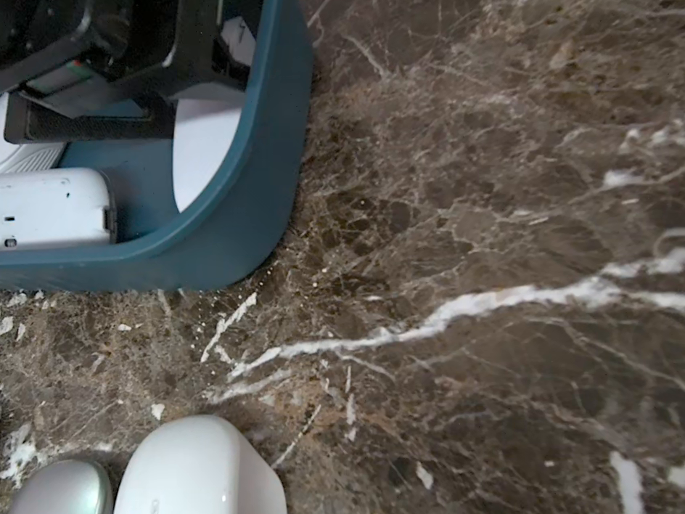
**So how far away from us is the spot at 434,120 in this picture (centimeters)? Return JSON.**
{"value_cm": 22.3}

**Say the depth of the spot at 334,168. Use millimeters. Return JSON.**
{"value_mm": 230}

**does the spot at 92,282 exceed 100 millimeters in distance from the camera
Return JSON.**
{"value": true}

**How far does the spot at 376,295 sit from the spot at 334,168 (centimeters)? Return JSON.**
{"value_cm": 6.2}

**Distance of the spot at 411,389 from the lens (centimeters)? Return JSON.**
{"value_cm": 18.2}

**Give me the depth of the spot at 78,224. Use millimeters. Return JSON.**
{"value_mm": 233}

